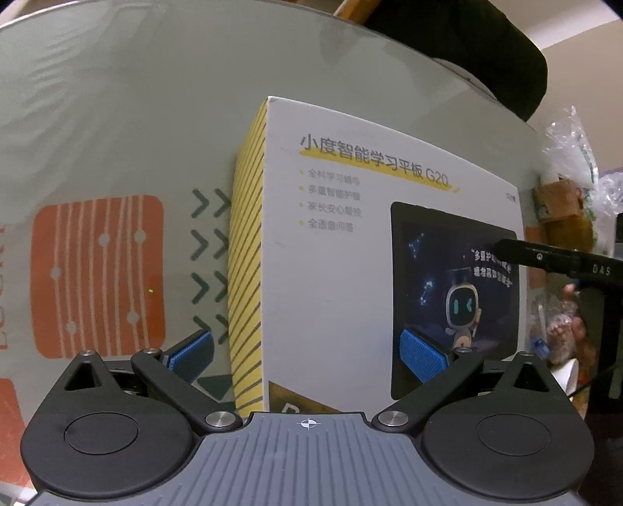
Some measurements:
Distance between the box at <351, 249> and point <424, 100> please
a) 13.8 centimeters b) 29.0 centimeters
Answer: b) 29.0 centimeters
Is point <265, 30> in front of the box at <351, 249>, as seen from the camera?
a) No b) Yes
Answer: a) No
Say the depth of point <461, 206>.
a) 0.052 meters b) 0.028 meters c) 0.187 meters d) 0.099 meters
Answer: c) 0.187 meters
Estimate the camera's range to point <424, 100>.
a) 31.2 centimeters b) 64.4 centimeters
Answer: a) 31.2 centimeters
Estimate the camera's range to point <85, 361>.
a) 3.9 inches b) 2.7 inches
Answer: b) 2.7 inches
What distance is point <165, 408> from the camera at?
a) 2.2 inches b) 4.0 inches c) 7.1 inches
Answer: a) 2.2 inches
